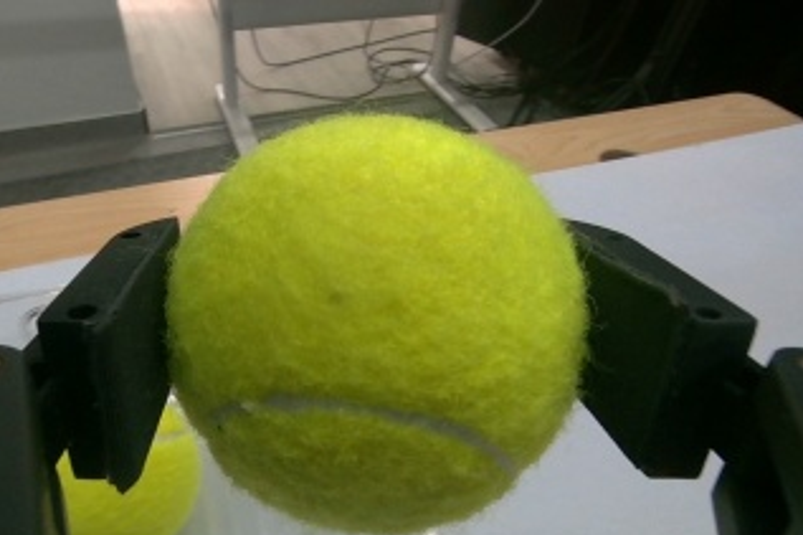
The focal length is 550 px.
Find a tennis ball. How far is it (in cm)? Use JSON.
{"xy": [376, 315], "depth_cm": 5.9}
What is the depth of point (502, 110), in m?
1.937
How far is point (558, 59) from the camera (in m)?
1.760
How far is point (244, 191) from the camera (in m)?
0.067
